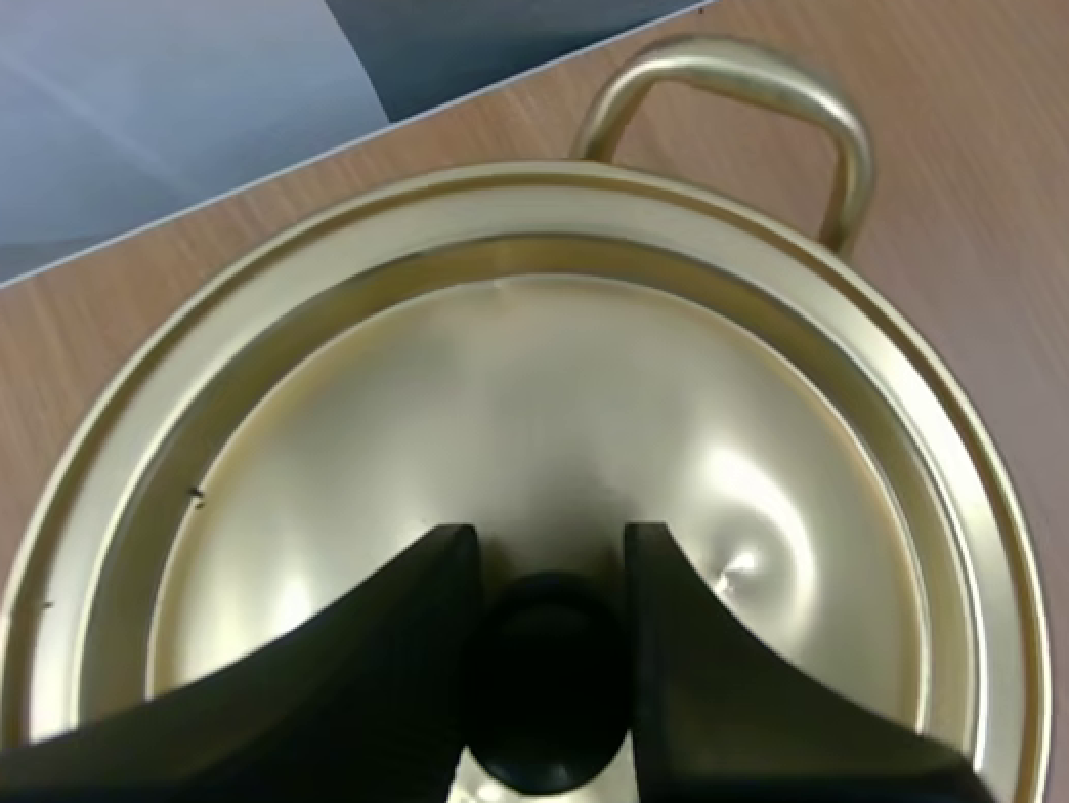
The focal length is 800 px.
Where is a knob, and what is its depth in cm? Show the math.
Position in the image: (547, 685)
Endpoints: (546, 572), (546, 793)
Apparent size = 793 − 572 = 221 px
True size ≈ 3.0 cm
Depth = focal length × true size / apparent size = 800 × 3.0 / 221 = 10.9 cm
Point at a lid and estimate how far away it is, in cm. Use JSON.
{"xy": [586, 396], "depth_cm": 14.6}
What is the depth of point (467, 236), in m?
0.140
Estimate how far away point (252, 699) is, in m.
0.068
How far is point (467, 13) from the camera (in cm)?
20.0
